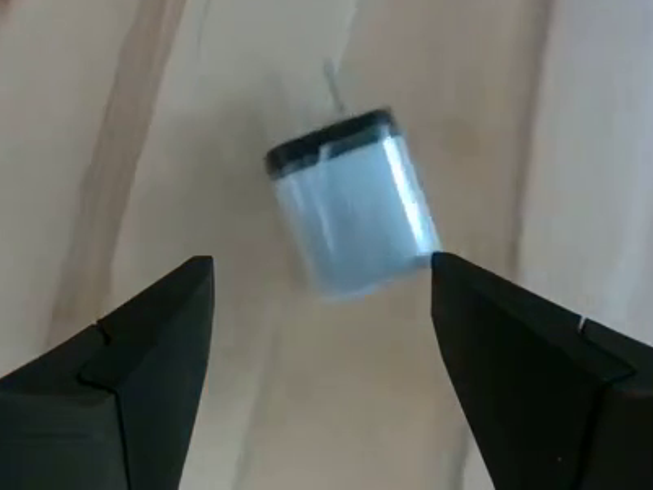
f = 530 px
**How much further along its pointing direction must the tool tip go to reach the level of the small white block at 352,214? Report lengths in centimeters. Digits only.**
0.7

